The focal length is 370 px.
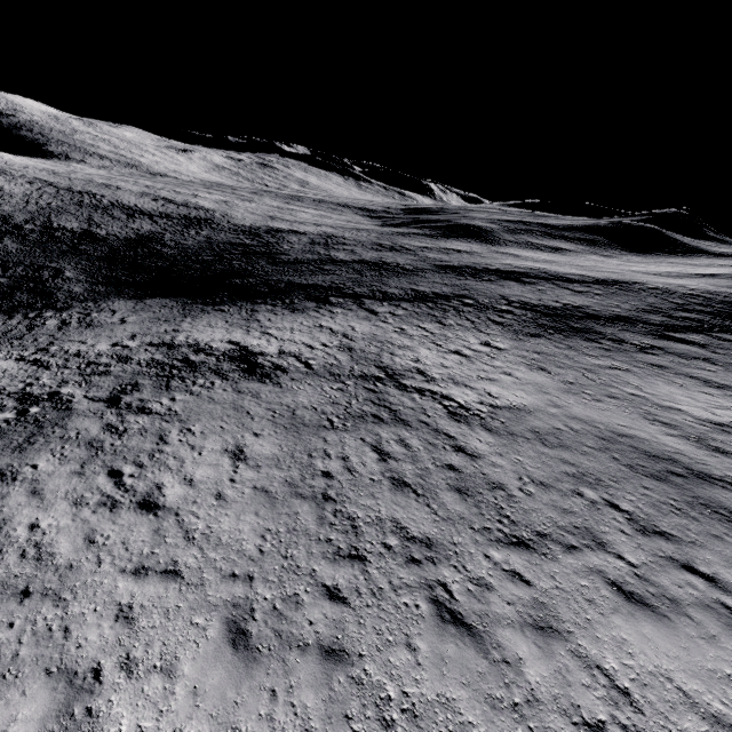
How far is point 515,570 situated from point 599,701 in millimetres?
2577

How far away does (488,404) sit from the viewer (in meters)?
16.7

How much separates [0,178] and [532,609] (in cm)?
11404

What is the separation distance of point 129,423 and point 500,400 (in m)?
15.9

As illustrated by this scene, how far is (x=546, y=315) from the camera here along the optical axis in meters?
31.5

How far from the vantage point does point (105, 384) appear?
60.8 feet

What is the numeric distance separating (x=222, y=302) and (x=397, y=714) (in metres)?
36.4

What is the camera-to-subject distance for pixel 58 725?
5.56 m

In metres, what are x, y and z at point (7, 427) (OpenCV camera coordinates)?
(-14.04, 2.40, 14.34)

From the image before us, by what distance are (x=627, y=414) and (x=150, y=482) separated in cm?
1906

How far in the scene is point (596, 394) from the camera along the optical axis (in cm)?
1833

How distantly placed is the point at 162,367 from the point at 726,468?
2573 centimetres

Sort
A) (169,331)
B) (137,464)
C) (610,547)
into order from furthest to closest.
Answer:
(169,331) → (137,464) → (610,547)

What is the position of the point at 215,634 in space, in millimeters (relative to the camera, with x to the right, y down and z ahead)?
(-2852, 5087, 6941)

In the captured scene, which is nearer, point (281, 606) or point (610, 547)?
point (281, 606)

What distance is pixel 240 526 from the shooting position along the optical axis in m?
9.50

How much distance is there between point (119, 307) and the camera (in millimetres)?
37031

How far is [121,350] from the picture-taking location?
24.3 m

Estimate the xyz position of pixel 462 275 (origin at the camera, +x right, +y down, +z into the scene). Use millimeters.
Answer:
(12287, -11560, 46531)

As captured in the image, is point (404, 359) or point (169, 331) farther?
point (169, 331)

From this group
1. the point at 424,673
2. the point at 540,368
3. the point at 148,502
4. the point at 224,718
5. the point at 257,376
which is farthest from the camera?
the point at 540,368

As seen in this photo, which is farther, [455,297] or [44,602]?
[455,297]

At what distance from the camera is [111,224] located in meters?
65.6
